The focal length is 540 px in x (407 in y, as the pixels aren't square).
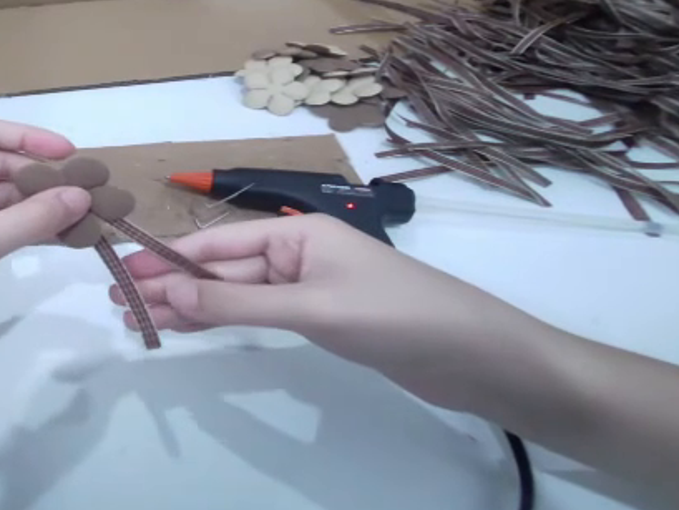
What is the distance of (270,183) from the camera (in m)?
0.30

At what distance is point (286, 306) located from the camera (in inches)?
7.53

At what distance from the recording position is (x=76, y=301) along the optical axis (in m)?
0.25

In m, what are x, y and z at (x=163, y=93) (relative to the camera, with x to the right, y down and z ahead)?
(-0.108, -0.144, 0.358)

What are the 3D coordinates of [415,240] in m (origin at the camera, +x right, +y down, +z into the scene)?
(0.037, -0.011, 0.333)

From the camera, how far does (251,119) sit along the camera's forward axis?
36.2 cm

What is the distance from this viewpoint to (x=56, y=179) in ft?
0.58

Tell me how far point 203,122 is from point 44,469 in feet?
0.85

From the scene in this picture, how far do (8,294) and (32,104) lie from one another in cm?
18.3

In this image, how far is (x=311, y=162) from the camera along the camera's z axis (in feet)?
1.15

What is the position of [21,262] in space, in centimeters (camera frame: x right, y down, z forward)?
(-15.0, 1.6, 25.5)

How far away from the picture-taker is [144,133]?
32.8 centimetres

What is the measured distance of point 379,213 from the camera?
30.6cm

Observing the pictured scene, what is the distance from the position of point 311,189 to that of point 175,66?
18.3cm

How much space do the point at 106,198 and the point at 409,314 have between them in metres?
0.10

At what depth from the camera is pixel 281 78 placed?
1.219 feet
